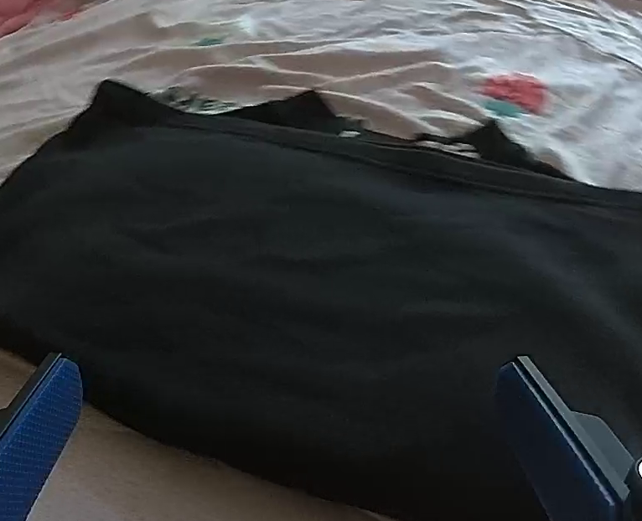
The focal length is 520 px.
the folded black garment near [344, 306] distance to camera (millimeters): 219
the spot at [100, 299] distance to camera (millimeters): 217
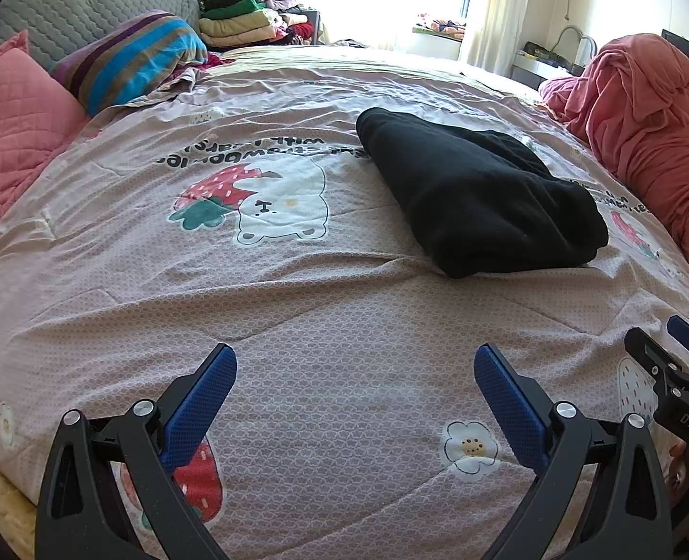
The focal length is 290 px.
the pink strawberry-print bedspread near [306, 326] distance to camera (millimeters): 165
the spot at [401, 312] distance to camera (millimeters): 177
